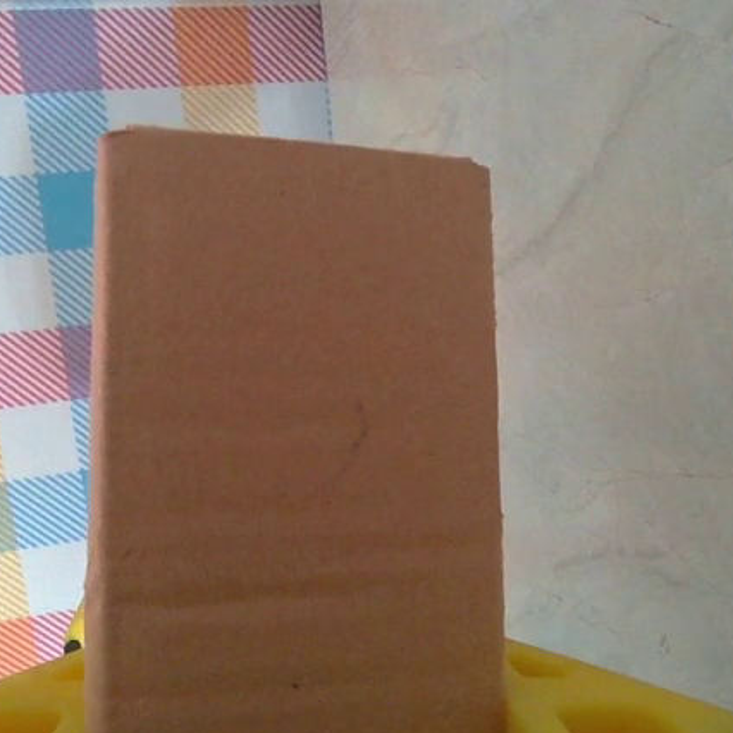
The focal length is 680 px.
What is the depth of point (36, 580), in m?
0.83
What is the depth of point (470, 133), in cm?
45.0
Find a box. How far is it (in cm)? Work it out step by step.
Pixel: (296, 482)
Opposite edges: (92, 477), (499, 477)
Size in the image = 499 - 92 = 407 px
Physical size: about 4.4 cm
Distance from the camera = focal length * physical size / size in the image = 680 * 4.4 / 407 = 7.4 cm
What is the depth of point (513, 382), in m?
0.43
